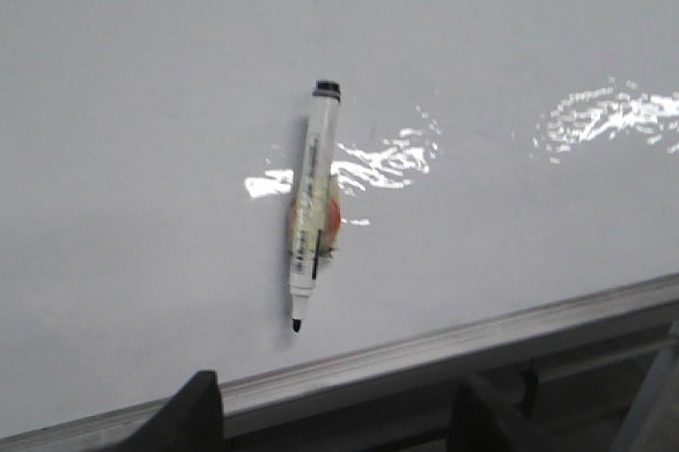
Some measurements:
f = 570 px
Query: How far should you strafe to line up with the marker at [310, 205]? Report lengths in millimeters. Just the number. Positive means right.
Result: -12
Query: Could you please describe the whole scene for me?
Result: An uncapped marker with a white barrel and a dark tip lies on a glossy, pale surface, next to a small reddish and yellowish patch. Bright reflections show on the surface to the right, and a pale edge runs along its lower side. Dark gripper fingers are visible at the bottom of the view.
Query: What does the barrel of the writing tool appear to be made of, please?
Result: Plastic, it seems
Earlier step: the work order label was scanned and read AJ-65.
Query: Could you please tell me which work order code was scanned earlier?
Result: AJ-65
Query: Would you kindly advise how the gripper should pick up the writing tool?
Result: Grip it gently across the middle of the barrel and keep the exposed tip from touching anything.
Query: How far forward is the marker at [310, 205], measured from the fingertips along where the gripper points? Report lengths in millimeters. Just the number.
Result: 192
